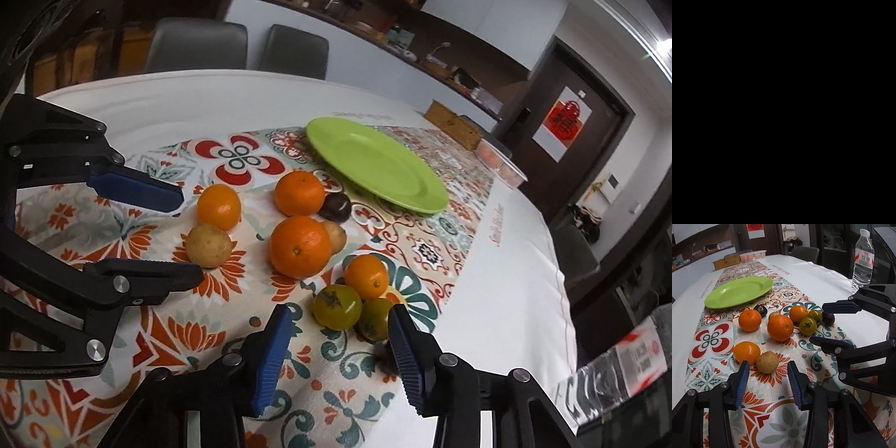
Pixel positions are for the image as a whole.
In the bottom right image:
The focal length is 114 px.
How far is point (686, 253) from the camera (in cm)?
135.3
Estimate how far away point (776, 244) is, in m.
1.901
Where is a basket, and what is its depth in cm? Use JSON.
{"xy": [752, 255], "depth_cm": 83.7}
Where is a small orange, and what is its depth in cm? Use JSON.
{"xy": [747, 352], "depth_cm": 14.4}
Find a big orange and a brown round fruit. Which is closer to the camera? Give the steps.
Big orange: pixel (780, 328), depth ~ 15.8 cm
Brown round fruit: pixel (767, 362), depth ~ 13.2 cm
Depths: 13.2 < 15.8
Answer: brown round fruit
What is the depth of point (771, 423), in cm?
9.8
